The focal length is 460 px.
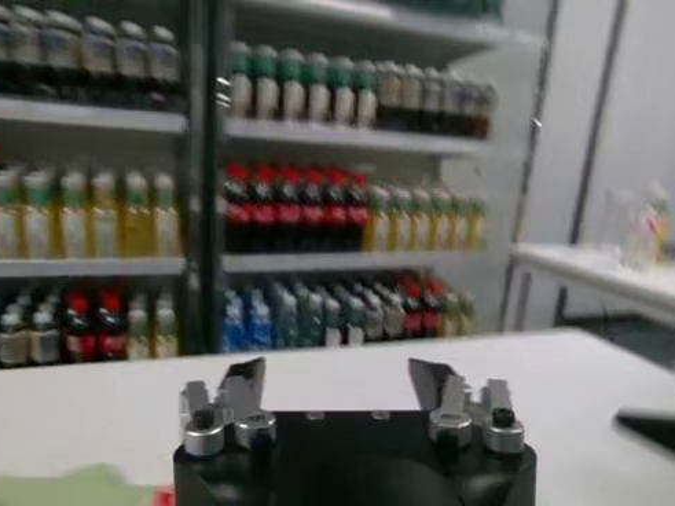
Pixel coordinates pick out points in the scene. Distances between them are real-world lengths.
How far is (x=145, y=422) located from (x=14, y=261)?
2.827ft

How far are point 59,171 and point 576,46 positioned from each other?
2.37 m

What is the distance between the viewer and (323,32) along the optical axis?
1414mm

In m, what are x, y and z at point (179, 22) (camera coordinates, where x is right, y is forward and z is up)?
(-0.399, 1.120, 0.578)

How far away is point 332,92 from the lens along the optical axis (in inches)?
50.53

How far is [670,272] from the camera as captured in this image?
1.19 m

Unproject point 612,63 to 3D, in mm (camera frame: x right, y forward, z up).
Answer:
(1407, 2413, 969)

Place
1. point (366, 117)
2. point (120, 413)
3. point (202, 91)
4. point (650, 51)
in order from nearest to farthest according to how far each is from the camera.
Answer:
1. point (120, 413)
2. point (202, 91)
3. point (366, 117)
4. point (650, 51)

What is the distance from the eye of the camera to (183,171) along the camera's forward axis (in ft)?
3.88

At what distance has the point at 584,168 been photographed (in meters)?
2.50

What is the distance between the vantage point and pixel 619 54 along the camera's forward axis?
7.941 feet

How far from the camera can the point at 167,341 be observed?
1185 mm

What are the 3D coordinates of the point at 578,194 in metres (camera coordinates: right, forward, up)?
(1.295, 2.526, 0.315)

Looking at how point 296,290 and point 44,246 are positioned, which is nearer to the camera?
point 44,246

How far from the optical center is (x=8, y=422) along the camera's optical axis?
14.01 inches

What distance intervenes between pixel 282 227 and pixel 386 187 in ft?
1.23

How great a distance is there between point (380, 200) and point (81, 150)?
88.9cm

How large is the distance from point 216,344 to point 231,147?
617 mm

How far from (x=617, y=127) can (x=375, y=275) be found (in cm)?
181.0

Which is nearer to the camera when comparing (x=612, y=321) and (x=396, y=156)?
(x=396, y=156)

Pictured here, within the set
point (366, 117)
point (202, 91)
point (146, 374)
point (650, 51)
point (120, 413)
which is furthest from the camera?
point (650, 51)

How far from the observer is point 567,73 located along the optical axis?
2.32 metres

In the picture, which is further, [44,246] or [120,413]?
[44,246]
